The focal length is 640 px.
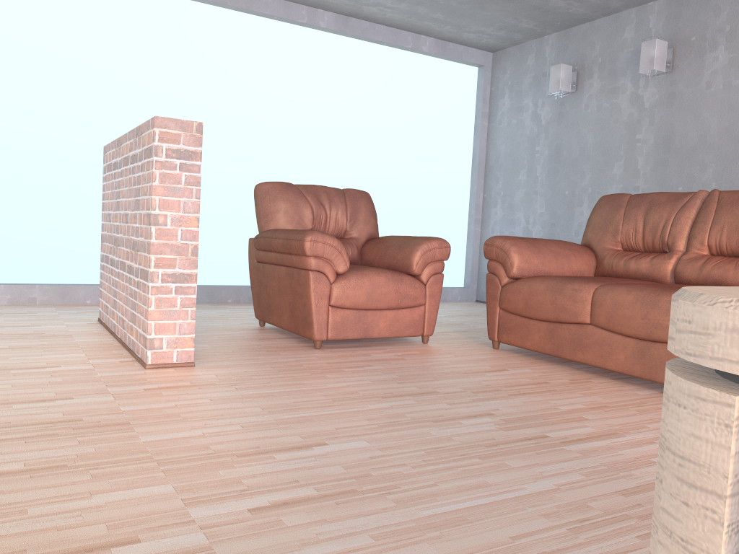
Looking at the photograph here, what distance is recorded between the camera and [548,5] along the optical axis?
16.3 feet

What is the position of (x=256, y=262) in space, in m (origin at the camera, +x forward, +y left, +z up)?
(3.91, 0.69, 0.09)

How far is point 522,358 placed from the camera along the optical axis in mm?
3433

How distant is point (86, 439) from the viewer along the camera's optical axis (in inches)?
70.9

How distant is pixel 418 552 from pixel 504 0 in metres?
4.62

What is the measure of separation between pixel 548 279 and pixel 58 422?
7.83 feet

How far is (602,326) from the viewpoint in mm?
3003

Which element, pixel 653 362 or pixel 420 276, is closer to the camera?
pixel 653 362

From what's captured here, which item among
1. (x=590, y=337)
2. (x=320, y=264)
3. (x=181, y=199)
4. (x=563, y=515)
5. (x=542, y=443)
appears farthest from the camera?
(x=320, y=264)

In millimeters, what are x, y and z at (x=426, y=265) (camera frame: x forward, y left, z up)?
(3661, -324, 68)

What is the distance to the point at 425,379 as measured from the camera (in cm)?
280

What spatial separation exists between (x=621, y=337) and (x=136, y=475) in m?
2.21

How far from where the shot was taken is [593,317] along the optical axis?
3.05m

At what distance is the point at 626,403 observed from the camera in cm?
257

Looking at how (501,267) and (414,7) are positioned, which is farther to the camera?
(414,7)

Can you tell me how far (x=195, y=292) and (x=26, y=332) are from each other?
4.10ft

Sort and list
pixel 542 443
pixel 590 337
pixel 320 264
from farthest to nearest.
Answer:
pixel 320 264 > pixel 590 337 > pixel 542 443

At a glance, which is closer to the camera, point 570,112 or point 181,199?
point 181,199

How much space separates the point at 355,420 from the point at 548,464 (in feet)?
2.12

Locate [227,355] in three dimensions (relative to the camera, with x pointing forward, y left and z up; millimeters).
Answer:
(3087, 684, -378)

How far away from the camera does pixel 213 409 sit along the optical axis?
216cm

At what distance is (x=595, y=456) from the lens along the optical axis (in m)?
1.90

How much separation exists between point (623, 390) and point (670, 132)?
2.63m
